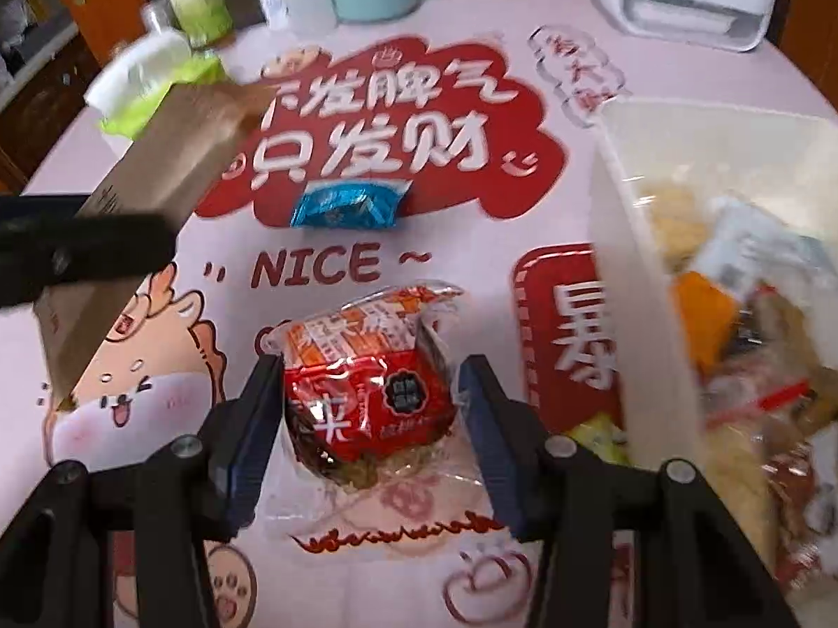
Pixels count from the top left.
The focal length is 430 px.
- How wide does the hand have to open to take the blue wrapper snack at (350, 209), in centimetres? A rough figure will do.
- 4 cm.
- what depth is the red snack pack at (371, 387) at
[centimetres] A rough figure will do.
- 10 cm.
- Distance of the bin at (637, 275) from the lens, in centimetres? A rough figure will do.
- 17 cm.
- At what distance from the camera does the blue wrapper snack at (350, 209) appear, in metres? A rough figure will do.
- 0.29 m.
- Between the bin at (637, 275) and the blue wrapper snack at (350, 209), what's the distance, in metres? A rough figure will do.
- 0.19 m.
